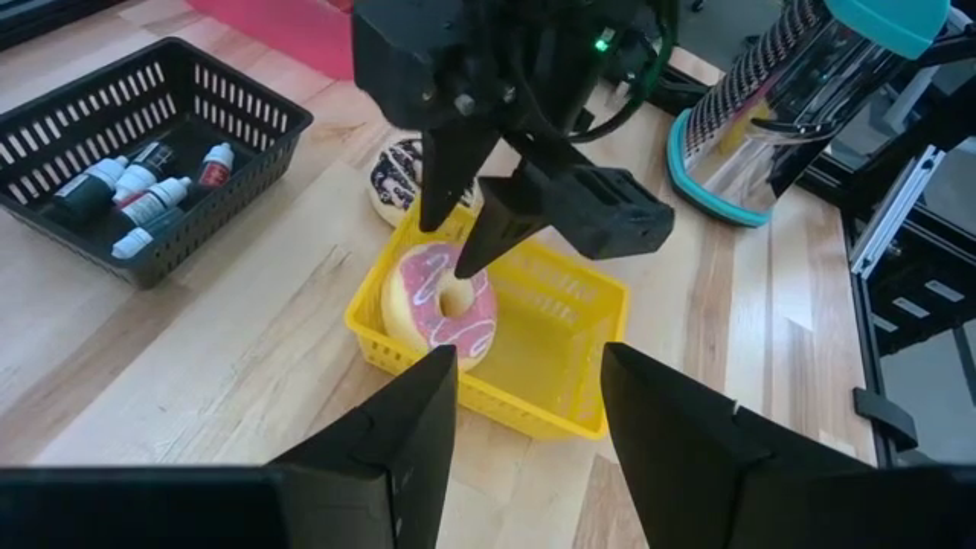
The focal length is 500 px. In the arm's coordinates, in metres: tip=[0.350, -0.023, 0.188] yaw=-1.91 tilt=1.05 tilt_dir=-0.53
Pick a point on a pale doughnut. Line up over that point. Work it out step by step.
Pale doughnut: pixel (424, 290)
Where the gripper would land: (393, 539)
Gap right in the image ≈ -0.008 m, after correcting for the viewing angle (in raw pixels, the point is right of the landing spot)
Gap up in the image ≈ 0.116 m
Image right, in the arm's axes = (cos(yaw), sin(yaw)) = (cos(-1.91), sin(-1.91)) = (-0.333, -0.943)
Image up, in the arm's axes = (-sin(yaw), cos(yaw)) = (0.943, -0.333)
Move = gap right × image right + gap up × image up = -0.008 × (-0.333, -0.943) + 0.116 × (0.943, -0.333) = (0.112, -0.031) m
Target = tip + move = (0.350, -0.023) + (0.112, -0.031) = (0.462, -0.054) m
Distance to move = √(0.112² + (-0.031)²) = 0.116 m
Already lined up (within 0.02 m)? 0.116 ≥ 0.02, so no
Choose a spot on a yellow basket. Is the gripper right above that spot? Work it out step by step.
Yellow basket: pixel (529, 386)
Where the gripper would land: (393, 539)
Gap right in the image ≈ 0.078 m
Gap up in the image ≈ 0.098 m
Image right, in the arm's axes = (cos(yaw), sin(yaw)) = (cos(-1.91), sin(-1.91)) = (-0.333, -0.943)
Image up, in the arm's axes = (-sin(yaw), cos(yaw)) = (0.943, -0.333)
Move = gap right × image right + gap up × image up = 0.078 × (-0.333, -0.943) + 0.098 × (0.943, -0.333) = (0.066, -0.106) m
Target = tip + move = (0.350, -0.023) + (0.066, -0.106) = (0.416, -0.129) m
Distance to move = √(0.066² + (-0.106)²) = 0.125 m
Lined up (within 0.02 m)? 0.125 ≥ 0.02, so no
